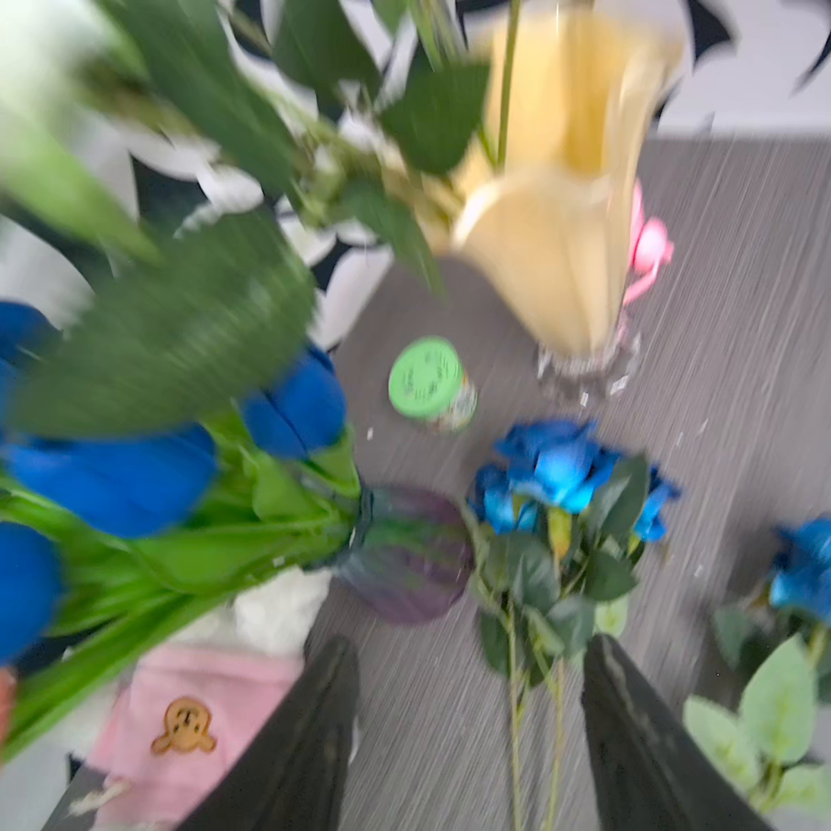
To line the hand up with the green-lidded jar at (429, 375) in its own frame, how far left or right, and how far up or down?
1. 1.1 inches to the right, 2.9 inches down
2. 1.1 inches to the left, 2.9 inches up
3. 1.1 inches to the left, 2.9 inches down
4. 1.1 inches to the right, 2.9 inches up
3.
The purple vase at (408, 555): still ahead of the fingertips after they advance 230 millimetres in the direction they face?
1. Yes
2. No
2.
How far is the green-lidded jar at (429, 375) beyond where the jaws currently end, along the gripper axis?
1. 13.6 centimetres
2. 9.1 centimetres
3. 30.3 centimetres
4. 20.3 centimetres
3.
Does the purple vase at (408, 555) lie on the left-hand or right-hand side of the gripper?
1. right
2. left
2.
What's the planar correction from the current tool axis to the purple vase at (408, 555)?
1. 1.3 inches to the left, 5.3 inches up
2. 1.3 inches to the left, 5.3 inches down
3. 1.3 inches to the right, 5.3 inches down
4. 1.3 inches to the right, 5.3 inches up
2.
